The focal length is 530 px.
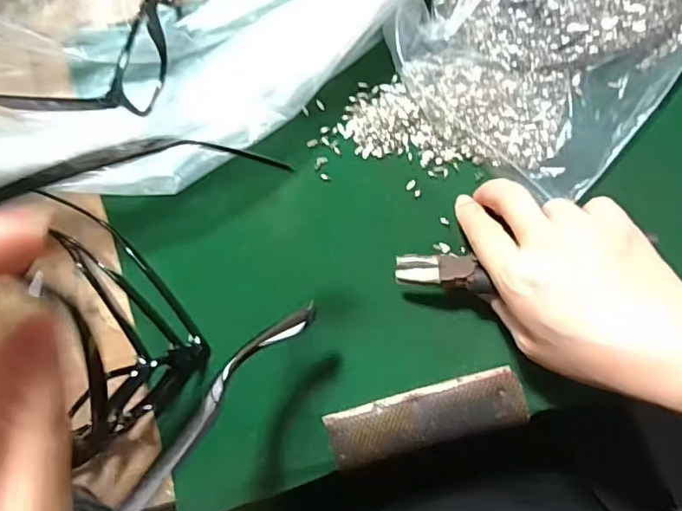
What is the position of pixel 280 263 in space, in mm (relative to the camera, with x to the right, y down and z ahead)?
(-39, 5, 335)

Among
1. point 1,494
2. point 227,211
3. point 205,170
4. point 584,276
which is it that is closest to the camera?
point 1,494

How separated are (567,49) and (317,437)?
10.87 inches

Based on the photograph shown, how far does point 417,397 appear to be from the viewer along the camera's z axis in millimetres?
321

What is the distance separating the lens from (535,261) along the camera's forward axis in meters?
0.26

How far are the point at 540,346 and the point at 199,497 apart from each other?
22.2 cm

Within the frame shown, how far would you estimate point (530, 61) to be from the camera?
1.046 ft

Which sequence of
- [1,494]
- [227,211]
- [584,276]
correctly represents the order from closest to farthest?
[1,494] → [584,276] → [227,211]

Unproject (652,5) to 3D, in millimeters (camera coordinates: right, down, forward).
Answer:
(177, -143, 313)

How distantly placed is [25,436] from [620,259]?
0.25 m

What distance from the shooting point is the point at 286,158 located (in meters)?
0.34

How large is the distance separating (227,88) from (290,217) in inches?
3.51

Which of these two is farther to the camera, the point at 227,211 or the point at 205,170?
the point at 227,211

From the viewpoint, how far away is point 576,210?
0.939 feet

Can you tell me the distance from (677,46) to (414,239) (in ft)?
0.62

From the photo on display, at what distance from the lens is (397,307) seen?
0.33 m

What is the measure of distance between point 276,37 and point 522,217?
17.8 cm

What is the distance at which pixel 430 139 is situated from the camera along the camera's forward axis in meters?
0.33

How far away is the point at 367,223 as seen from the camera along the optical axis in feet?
1.10

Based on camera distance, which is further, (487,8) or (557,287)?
(487,8)

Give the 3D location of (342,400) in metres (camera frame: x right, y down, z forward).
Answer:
(0.001, 0.091, 0.327)

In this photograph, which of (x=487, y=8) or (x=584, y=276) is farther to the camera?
(x=487, y=8)

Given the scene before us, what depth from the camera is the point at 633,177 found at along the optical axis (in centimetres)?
32.5
